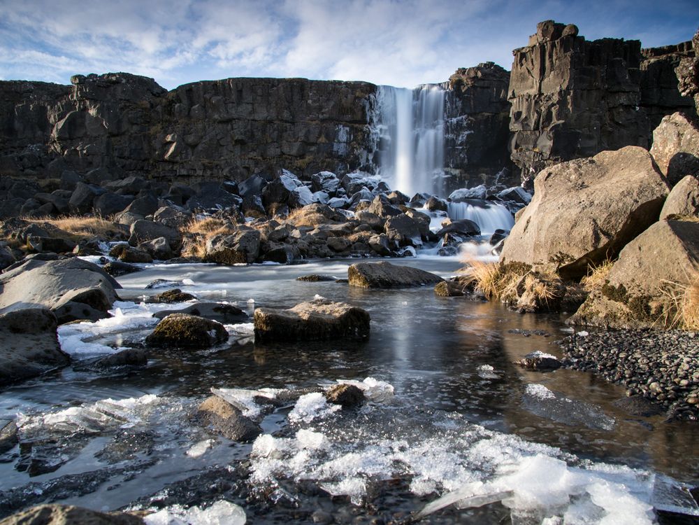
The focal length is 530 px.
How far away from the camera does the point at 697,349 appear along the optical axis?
17.6ft

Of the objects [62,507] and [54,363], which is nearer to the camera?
[62,507]

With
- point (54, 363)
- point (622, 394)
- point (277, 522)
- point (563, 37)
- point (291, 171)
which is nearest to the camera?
point (277, 522)

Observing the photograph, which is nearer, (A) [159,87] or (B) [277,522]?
(B) [277,522]

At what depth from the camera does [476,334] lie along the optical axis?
7754mm

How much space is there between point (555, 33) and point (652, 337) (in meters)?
44.5

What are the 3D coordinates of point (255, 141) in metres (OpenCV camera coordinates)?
(-9.46, -12.20, 53.44)

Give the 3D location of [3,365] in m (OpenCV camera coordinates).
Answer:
(-3.53, 1.04, 5.41)

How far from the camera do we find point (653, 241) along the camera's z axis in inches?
298

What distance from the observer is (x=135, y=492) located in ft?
10.3

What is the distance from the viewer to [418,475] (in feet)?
11.1

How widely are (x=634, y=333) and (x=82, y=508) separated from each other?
6.61m

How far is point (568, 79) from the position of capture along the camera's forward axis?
43.4 m

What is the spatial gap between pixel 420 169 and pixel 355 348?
4704cm

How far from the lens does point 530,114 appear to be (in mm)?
45875

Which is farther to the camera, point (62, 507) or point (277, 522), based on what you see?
point (277, 522)

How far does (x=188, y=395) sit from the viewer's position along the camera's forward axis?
4.99 metres

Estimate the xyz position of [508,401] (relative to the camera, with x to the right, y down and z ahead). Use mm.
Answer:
(1433, 1251, 4789)

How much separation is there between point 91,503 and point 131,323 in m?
5.63

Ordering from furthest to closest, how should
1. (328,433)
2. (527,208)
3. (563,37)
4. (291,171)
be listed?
(291,171), (563,37), (527,208), (328,433)

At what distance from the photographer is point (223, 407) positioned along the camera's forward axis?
4.34 m

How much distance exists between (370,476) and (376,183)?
44.4 m

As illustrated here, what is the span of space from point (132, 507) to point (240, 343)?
4189 mm
